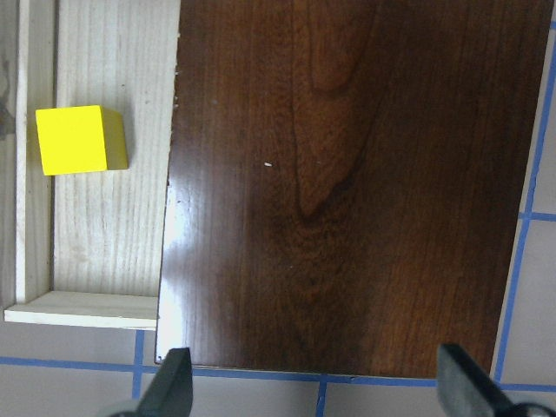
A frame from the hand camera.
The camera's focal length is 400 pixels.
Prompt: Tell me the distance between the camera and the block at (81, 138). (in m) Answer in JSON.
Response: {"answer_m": 0.302}

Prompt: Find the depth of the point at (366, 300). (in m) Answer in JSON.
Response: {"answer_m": 0.295}

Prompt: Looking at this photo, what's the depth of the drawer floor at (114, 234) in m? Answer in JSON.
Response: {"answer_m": 0.359}

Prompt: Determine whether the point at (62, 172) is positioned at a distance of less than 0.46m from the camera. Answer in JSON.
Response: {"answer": true}

